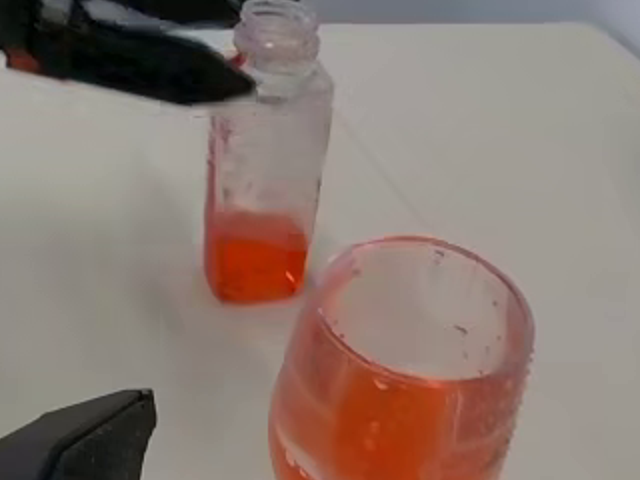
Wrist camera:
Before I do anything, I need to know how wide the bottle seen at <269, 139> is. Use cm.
about 5.7 centimeters
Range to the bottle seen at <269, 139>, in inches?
about 14.5 inches
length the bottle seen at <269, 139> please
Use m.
about 0.158 meters
